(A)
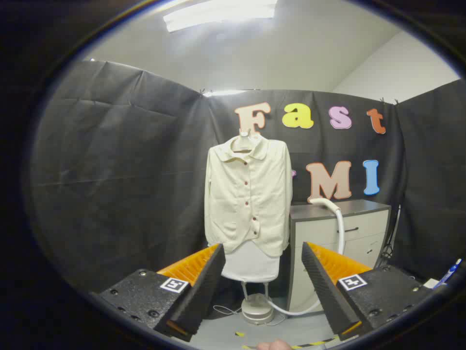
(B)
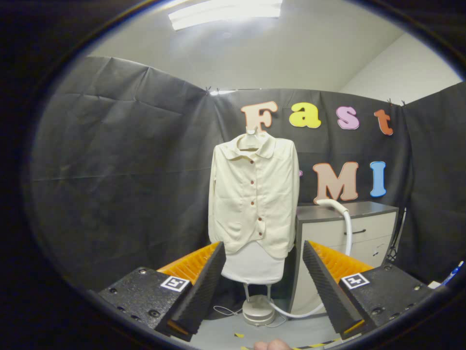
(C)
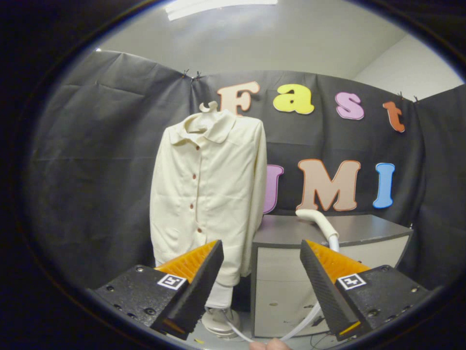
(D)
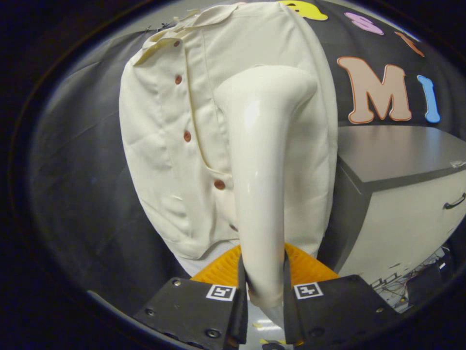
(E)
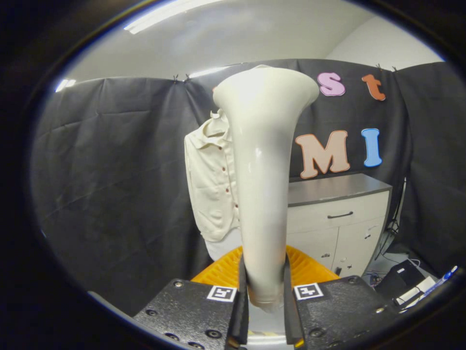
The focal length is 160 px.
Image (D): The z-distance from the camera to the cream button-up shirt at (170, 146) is 23.0 centimeters.
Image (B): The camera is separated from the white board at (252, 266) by 63.1 centimeters.
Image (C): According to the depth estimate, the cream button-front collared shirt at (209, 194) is 46.8 centimeters from the camera.
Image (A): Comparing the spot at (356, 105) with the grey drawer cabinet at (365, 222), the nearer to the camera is the grey drawer cabinet at (365, 222).
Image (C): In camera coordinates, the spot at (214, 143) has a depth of 49.3 centimeters.
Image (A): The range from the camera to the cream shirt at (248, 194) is 71.8 centimeters.
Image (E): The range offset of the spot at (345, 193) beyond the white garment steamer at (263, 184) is 42.5 centimeters.
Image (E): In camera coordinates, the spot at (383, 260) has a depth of 72.6 centimeters.
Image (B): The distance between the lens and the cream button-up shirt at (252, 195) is 69.2 centimeters.
